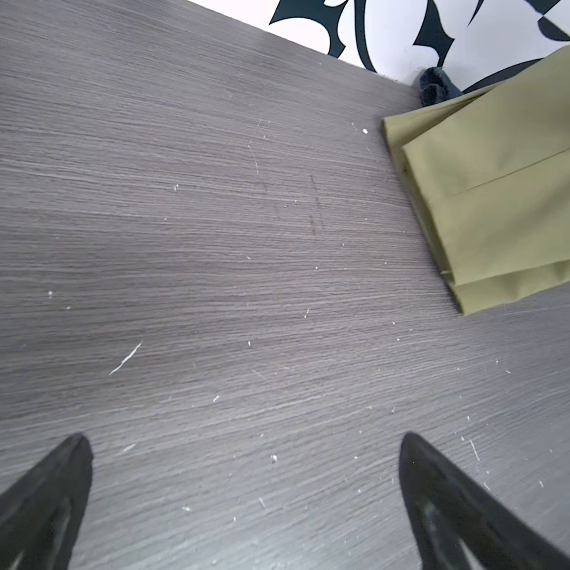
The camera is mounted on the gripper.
> How far apart sideways are the gripper tips and the cloth located at (534, 206), and in what direction? Reply in plain English.
Probably 28.9 centimeters right.
> in gripper frame, up/down to the cloth located at (534, 206)? Reply in plain English.
You need 0.3 centimeters up.
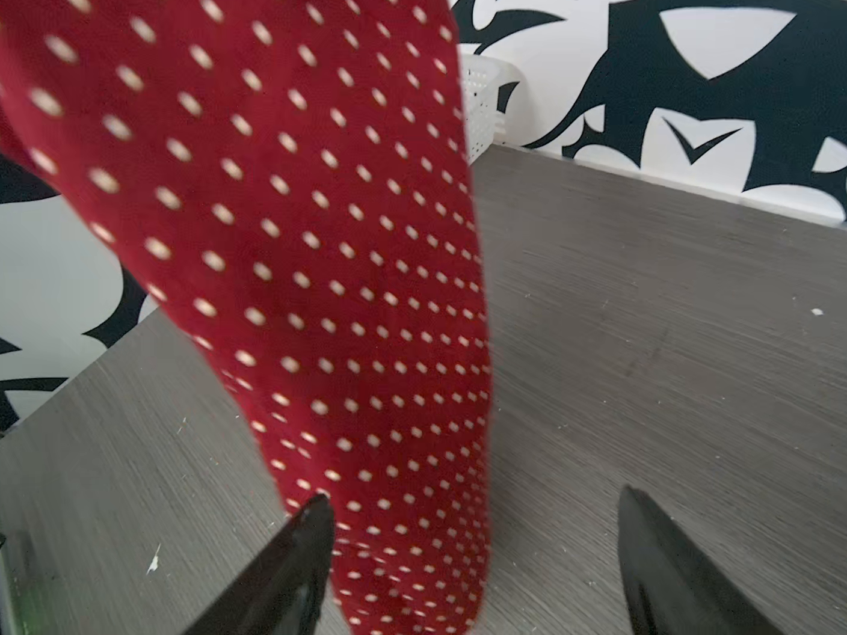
> How far apart sideways are the gripper tips and the cloth located at (212, 67), and in what direction? Reply in plain English.
Probably 5.7 centimeters left.
> in gripper frame, up/down to the cloth located at (212, 67)? Reply in plain English.
You need 8.6 centimeters up.
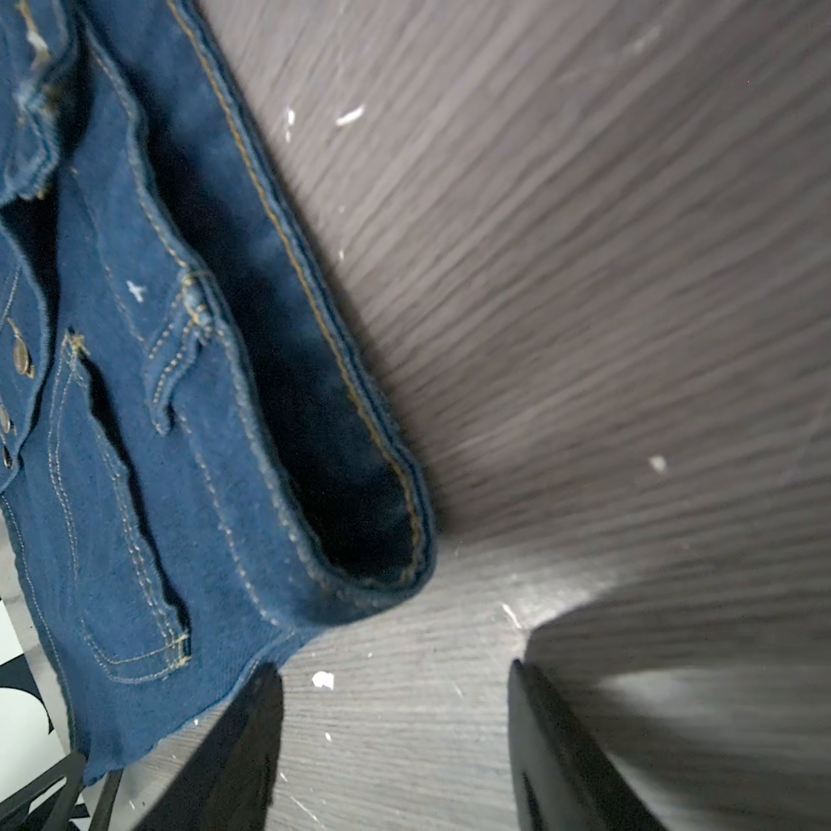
> How far apart sideways are the gripper tips and the denim, and in what direction? Reply in plain English.
Probably 10.4 centimeters left.
> in gripper frame, up/down to the denim? Reply in plain English.
You need 5.8 centimeters up.
